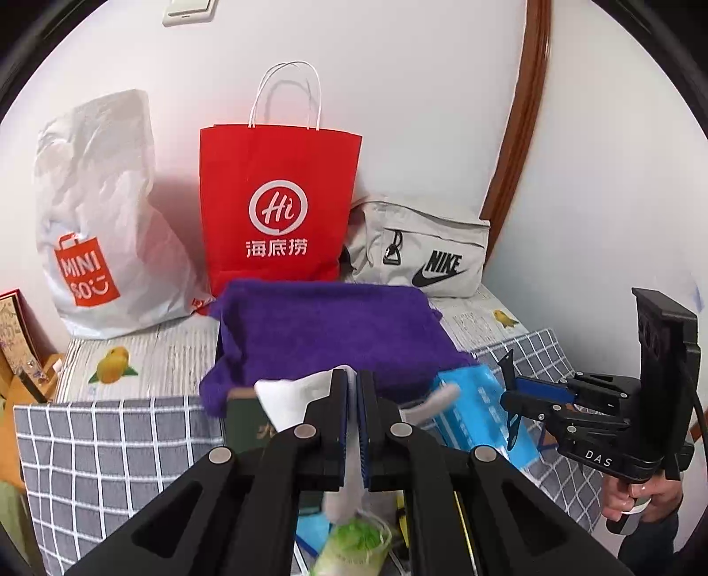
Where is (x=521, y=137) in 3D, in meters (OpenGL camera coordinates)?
(0.474, 0.469, -0.526)

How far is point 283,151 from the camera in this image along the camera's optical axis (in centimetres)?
31.3

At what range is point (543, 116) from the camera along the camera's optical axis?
45.8 cm

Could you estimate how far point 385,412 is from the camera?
91 mm

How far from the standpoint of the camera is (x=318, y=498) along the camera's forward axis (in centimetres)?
17.8

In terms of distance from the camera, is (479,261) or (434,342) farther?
(479,261)

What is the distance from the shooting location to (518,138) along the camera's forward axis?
533 mm

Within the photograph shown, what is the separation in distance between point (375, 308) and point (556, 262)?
518mm

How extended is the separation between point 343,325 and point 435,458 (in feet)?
1.198

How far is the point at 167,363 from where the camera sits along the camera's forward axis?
0.303 m

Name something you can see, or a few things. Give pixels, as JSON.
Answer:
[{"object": "grey checked cloth", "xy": [115, 448]}]

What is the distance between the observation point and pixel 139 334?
319 mm

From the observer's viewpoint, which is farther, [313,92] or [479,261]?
[479,261]

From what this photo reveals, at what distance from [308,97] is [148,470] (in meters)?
0.584

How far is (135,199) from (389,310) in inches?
16.66

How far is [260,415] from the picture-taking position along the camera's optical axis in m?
0.223

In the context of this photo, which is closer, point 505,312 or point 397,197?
point 397,197

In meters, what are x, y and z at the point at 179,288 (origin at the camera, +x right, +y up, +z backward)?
(-0.249, 0.029, -0.344)
